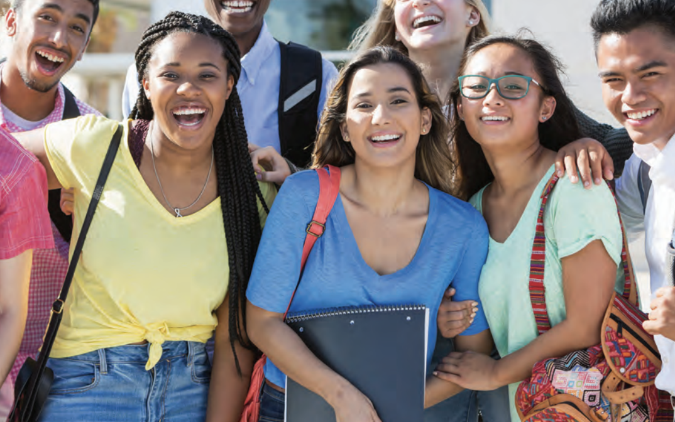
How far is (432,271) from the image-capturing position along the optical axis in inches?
135

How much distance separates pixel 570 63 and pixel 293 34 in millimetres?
4712

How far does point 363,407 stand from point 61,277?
1.35 m

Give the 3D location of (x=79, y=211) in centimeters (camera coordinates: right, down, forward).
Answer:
(-95, 0, 333)

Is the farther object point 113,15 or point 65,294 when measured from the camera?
point 113,15

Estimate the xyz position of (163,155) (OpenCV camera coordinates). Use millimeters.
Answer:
(-662, -212, 3452)

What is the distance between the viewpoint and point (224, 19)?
181 inches

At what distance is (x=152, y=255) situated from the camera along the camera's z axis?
3.24 metres

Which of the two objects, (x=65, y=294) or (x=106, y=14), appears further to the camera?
(x=106, y=14)

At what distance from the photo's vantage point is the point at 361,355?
3.28m

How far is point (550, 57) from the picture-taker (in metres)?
3.76

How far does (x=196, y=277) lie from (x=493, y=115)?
4.32 ft

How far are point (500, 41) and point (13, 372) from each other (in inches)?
96.1

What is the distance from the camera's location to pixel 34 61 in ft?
14.2

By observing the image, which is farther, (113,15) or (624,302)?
(113,15)

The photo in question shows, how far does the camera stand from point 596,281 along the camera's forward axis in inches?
130

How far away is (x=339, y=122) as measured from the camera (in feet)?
12.1

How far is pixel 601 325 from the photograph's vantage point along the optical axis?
3291 mm

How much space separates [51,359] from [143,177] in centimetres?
73

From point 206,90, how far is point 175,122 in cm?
17

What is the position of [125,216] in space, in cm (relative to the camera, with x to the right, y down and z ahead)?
(-77, 2, 328)
